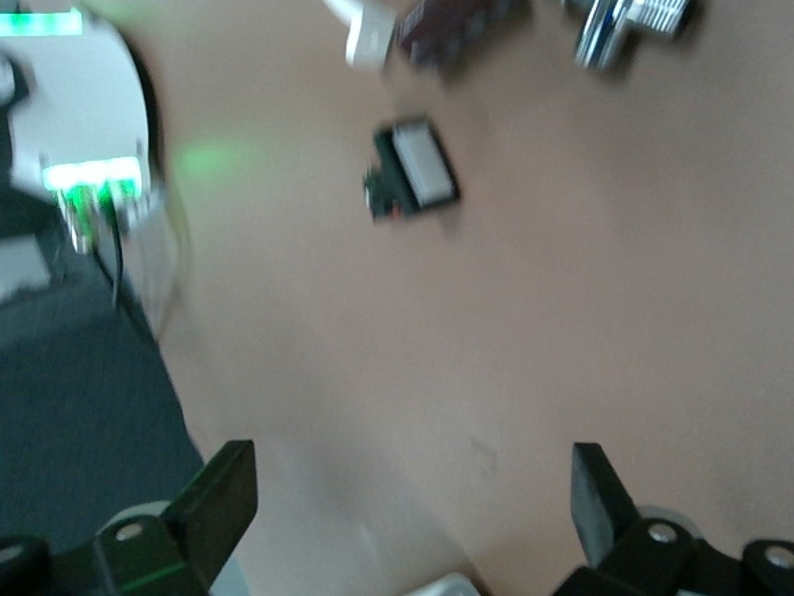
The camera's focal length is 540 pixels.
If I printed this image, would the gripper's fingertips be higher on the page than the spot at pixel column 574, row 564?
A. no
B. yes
B

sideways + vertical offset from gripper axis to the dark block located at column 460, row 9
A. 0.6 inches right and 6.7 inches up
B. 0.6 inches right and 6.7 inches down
A

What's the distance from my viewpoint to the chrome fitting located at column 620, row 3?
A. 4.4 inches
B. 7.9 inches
B

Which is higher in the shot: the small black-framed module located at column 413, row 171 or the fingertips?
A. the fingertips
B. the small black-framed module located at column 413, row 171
B

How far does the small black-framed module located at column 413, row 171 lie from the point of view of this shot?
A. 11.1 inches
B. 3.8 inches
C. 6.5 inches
A

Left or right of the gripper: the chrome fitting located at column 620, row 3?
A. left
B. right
B

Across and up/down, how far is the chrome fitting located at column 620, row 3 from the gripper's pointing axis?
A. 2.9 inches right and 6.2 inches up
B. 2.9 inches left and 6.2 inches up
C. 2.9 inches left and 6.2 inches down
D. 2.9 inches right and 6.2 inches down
A

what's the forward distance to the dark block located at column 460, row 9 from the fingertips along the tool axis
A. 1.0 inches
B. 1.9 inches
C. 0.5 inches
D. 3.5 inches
D

